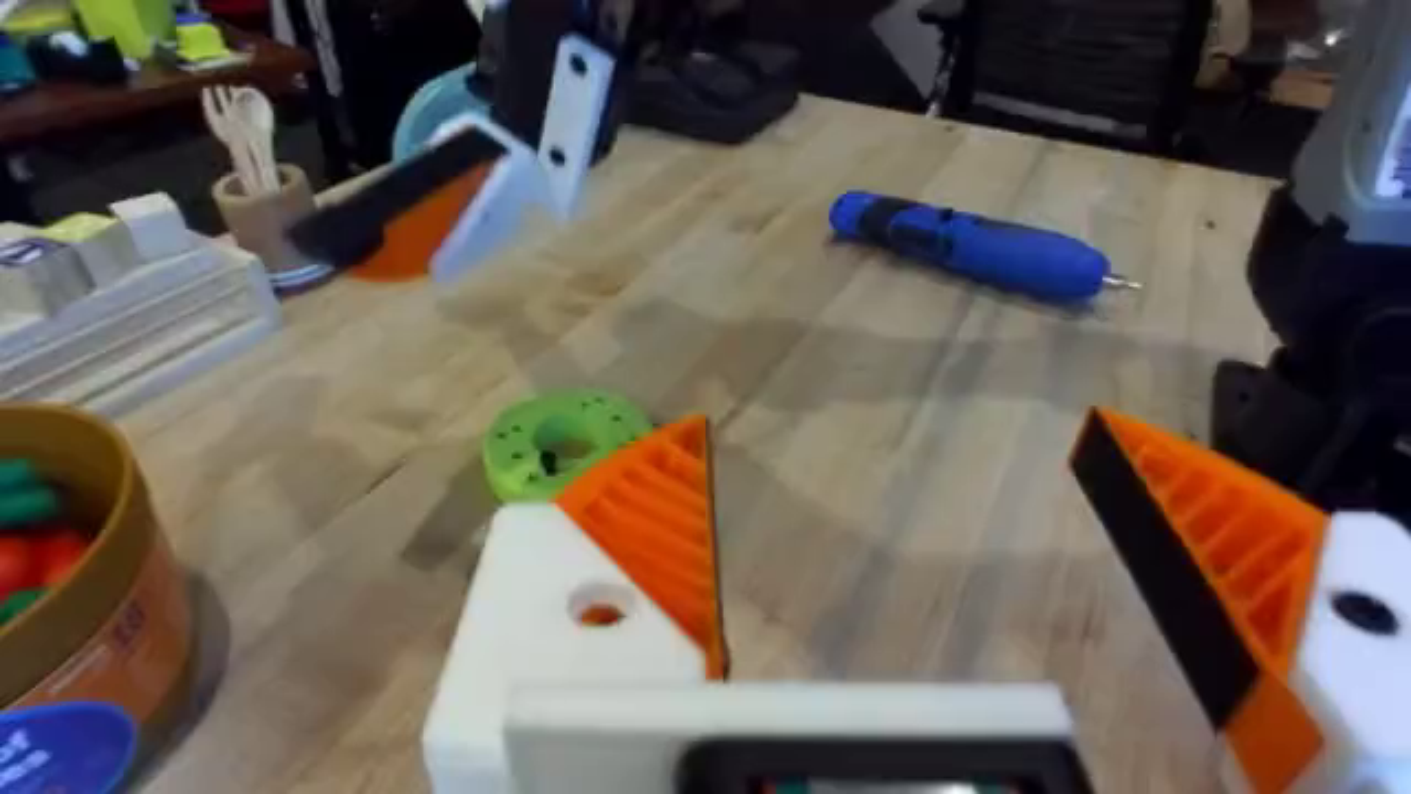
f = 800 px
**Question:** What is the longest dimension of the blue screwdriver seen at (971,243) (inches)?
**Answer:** 9

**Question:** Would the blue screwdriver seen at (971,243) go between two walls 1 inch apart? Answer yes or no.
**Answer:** no

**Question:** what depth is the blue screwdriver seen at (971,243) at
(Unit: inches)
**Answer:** 23

